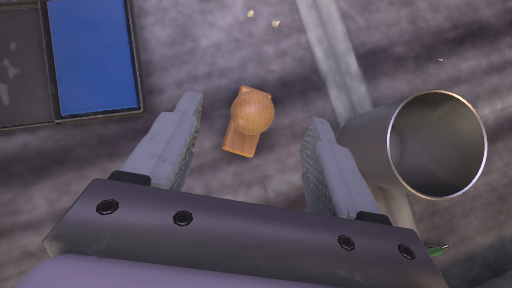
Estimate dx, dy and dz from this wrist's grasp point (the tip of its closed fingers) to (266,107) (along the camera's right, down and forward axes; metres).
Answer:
(0.008, -0.012, 0.010)

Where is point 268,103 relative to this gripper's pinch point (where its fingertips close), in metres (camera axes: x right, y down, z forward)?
(0.010, -0.015, 0.012)

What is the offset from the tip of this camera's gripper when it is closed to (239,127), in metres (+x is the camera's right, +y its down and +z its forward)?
(-0.010, 0.001, 0.014)

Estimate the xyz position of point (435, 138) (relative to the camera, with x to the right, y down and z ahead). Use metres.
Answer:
(0.157, -0.005, 0.211)

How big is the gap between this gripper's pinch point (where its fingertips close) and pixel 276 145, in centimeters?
8.9

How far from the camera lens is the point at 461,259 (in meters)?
0.258

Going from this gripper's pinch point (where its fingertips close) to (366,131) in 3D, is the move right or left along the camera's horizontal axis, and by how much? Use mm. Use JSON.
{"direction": "right", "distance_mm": 89}

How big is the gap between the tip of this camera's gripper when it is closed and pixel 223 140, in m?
0.085

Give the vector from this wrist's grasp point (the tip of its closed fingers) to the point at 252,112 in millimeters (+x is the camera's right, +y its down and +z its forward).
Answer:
(-1, -8, 6)

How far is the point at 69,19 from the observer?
206 millimetres

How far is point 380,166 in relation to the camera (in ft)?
0.580

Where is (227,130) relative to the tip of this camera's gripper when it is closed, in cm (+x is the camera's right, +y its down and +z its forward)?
(-2.5, 0.0, 6.4)

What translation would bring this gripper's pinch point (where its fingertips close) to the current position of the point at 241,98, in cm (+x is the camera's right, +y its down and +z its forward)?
(-0.9, -1.8, 1.0)

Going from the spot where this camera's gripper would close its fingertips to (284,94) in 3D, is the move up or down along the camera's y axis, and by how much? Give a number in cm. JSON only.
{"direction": "up", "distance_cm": 3.7}

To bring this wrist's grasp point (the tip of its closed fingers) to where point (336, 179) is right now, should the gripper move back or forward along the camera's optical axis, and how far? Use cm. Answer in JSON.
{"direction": "back", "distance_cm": 5.0}

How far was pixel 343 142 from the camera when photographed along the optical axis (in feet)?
0.755

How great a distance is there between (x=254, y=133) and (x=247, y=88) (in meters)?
0.066

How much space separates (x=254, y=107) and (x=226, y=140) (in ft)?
0.217

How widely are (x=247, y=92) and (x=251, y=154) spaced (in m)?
0.069

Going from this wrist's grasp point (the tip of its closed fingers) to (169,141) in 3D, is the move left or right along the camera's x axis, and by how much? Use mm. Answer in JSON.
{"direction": "left", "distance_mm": 34}
